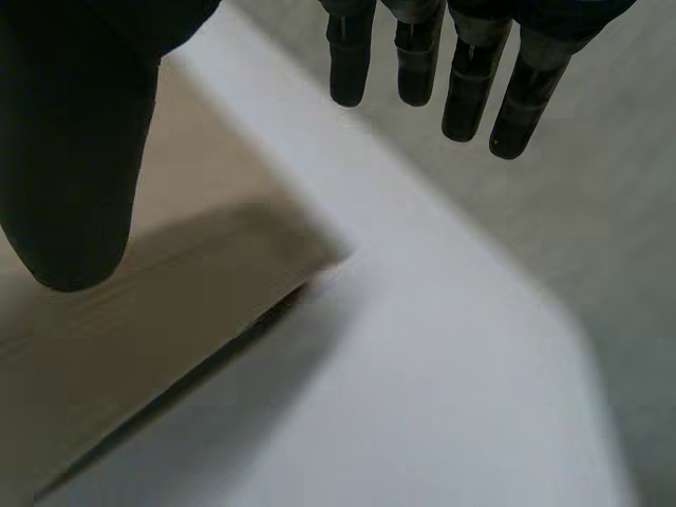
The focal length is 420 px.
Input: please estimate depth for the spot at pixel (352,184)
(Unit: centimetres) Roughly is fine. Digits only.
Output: 52
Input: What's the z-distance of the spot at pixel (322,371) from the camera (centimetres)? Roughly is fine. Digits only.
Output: 26
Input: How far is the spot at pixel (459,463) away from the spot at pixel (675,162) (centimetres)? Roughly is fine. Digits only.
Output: 50
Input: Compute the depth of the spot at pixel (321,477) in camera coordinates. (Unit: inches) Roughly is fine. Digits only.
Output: 8
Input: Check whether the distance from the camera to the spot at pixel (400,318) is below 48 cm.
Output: Yes
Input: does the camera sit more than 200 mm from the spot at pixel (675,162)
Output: Yes
